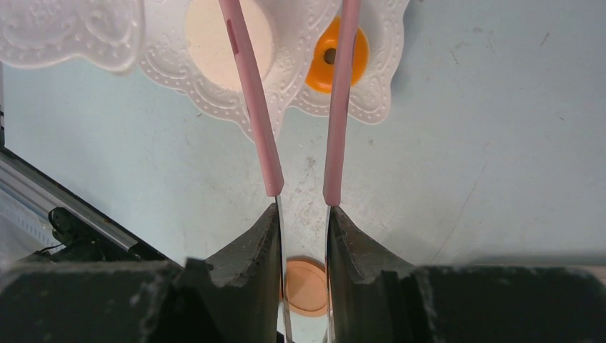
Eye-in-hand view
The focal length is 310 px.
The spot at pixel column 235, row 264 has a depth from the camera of eight centimetres.
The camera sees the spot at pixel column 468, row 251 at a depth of thirty-two centimetres.
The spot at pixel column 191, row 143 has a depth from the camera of forty centimetres.
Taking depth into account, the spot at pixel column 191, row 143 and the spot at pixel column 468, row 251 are thirty-five centimetres apart.
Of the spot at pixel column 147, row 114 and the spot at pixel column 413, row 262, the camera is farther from the spot at pixel column 147, row 114.
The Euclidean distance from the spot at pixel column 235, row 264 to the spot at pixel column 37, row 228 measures seventy centimetres.
